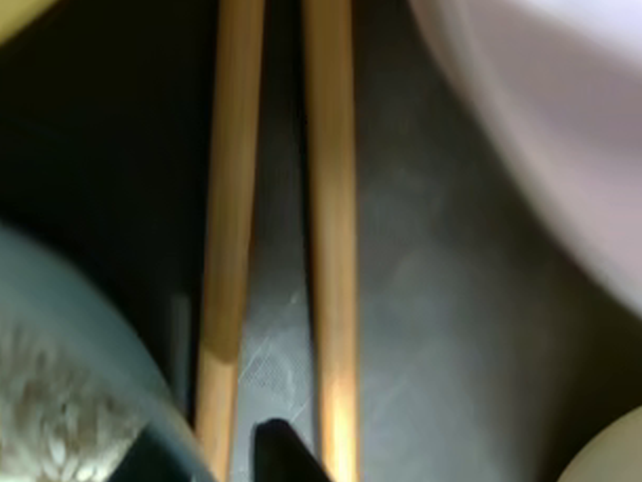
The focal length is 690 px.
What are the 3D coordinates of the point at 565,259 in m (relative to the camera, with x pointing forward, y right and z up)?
(0.123, 0.040, -0.003)

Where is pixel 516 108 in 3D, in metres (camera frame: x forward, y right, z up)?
(0.113, 0.030, 0.021)

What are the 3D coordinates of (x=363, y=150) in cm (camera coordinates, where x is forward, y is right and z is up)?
(11.0, 0.6, 1.4)

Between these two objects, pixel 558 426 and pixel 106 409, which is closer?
pixel 106 409

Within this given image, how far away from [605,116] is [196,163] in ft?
0.215

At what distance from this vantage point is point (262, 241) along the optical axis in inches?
4.38

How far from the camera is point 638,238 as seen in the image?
123 mm

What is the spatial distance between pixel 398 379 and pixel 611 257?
0.041 metres

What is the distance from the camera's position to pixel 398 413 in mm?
127

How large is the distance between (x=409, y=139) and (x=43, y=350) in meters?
0.065

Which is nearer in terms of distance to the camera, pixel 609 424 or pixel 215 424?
pixel 215 424

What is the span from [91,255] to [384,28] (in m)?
0.057

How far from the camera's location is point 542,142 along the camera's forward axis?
0.378 ft

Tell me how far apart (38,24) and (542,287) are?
92 millimetres

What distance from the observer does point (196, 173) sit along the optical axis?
105 millimetres

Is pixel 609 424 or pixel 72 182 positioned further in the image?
pixel 609 424

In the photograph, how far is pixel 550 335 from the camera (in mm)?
128

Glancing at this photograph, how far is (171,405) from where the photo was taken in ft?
0.366

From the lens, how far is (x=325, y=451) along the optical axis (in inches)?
4.85

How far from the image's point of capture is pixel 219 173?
102 millimetres

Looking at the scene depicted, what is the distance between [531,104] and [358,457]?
0.068 metres
